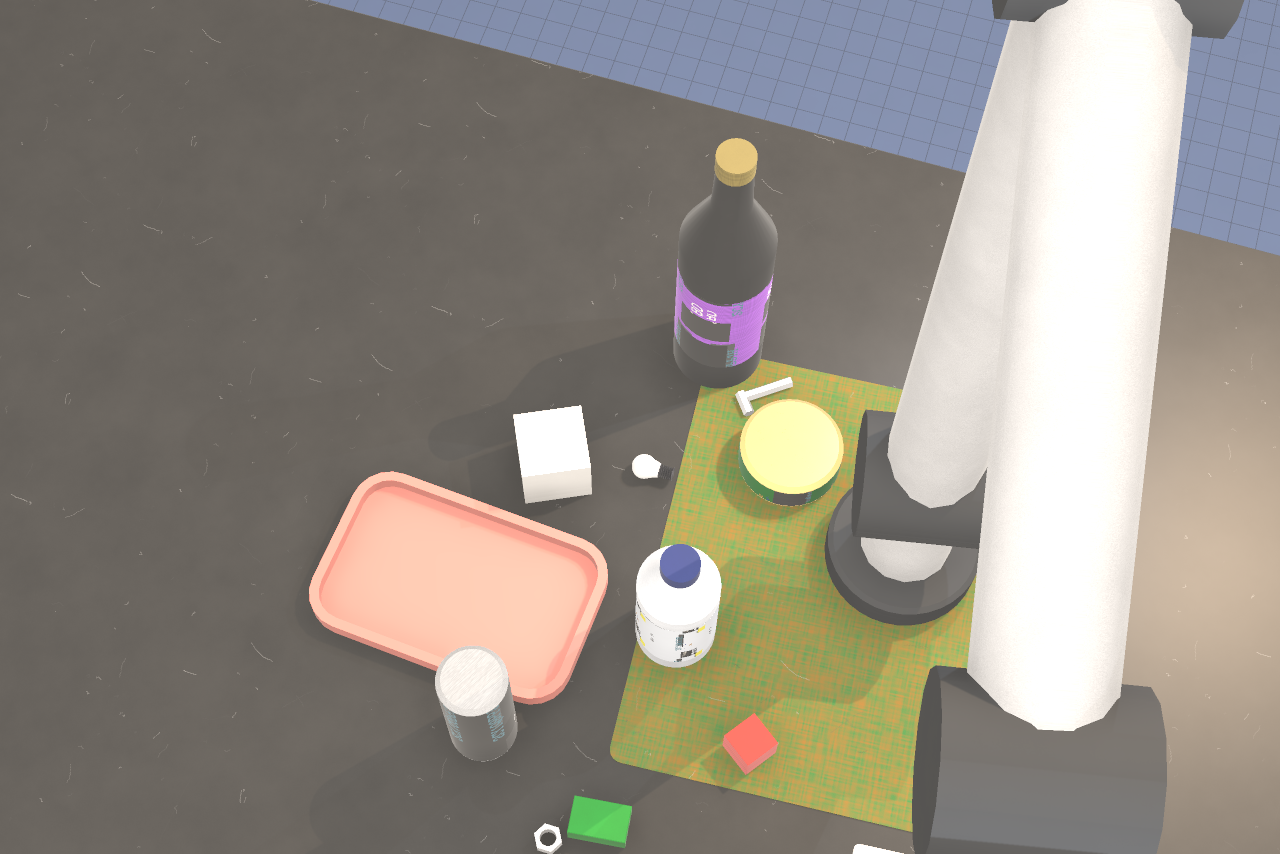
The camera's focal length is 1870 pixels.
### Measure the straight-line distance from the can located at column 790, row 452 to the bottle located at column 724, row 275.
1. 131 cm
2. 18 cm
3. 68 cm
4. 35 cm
2

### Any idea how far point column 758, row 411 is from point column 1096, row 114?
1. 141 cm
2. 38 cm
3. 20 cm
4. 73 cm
4

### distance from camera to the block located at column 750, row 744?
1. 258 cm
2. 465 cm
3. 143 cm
3

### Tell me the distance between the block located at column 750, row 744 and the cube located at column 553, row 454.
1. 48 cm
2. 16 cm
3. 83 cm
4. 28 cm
4

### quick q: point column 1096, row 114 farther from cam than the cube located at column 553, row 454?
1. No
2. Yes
1

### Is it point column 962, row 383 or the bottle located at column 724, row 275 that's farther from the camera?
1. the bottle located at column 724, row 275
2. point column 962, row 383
1

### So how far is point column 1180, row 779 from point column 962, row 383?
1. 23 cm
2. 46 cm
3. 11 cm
2

